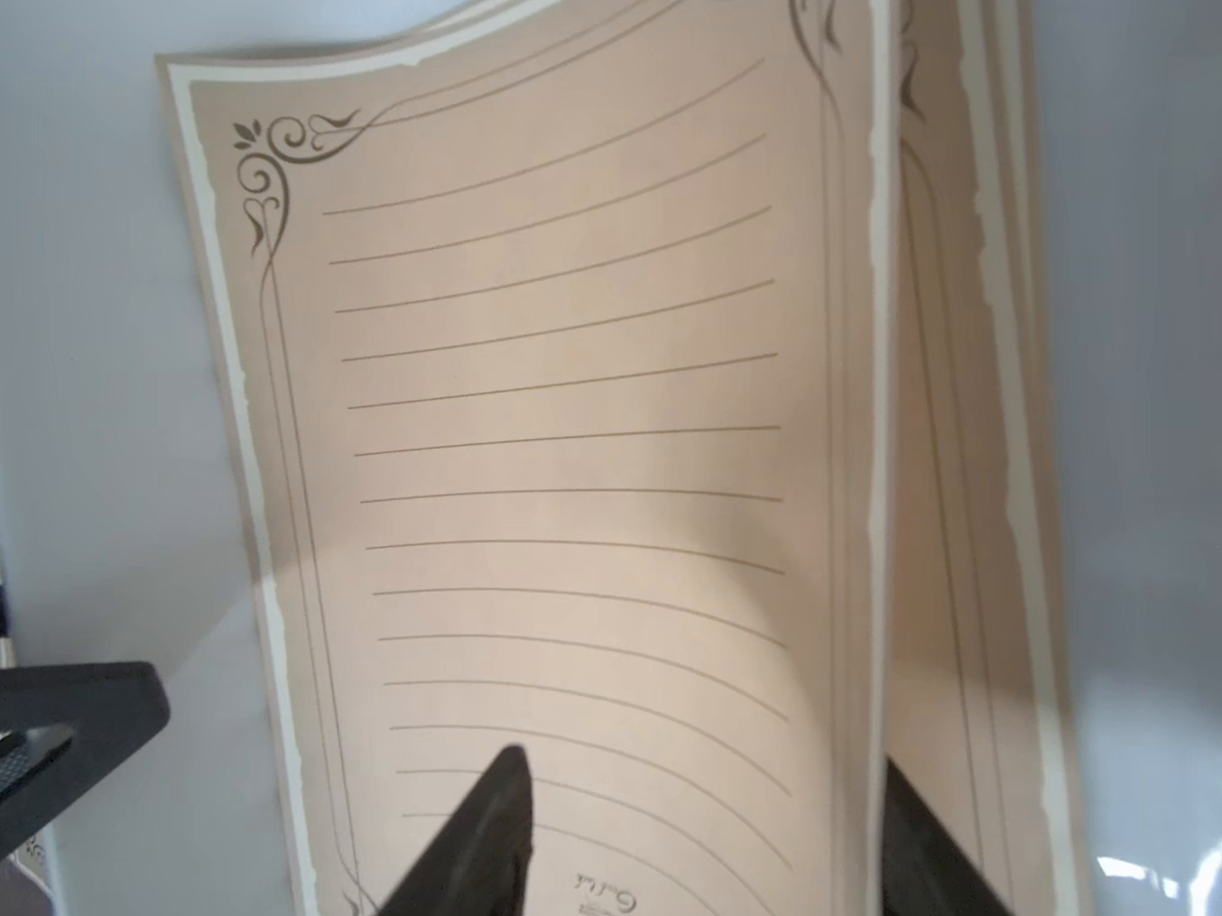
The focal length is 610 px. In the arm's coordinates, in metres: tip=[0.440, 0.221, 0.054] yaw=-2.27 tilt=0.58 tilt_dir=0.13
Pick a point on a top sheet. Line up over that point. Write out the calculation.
Top sheet: pixel (563, 404)
Where the gripper would land: (765, 674)
Error right in the image ≈ -0.047 m
Error up in the image ≈ 0.051 m
Image right, in the arm's axes = (cos(yaw), sin(yaw)) = (cos(-2.27), sin(-2.27)) = (-0.644, -0.765)
Image up, in the arm's axes = (-sin(yaw), cos(yaw)) = (0.765, -0.644)
Move = error right × image right + error up × image up = -0.047 × (-0.644, -0.765) + 0.051 × (0.765, -0.644) = (0.069, 0.003) m
Goal = tip + move = (0.440, 0.221) + (0.069, 0.003) = (0.509, 0.224) m
Distance to move = √(0.069² + 0.003²) = 0.069 m
Lined up before moving (within 0.02 m)? 0.069 ≥ 0.02, so no
